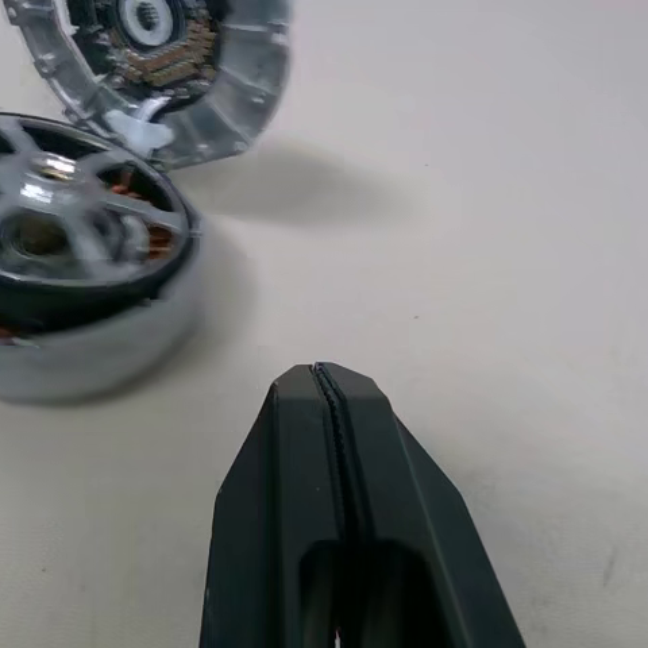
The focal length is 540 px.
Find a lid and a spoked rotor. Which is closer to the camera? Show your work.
Lid: pixel (232, 95), depth ≈ 18.2 cm
Spoked rotor: pixel (29, 203), depth ≈ 14.3 cm
Compare the depths: 14.3 < 18.2
Closer: spoked rotor
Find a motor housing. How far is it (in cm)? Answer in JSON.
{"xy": [49, 357], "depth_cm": 13.8}
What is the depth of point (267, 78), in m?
0.177
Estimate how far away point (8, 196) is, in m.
0.142
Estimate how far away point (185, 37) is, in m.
0.173
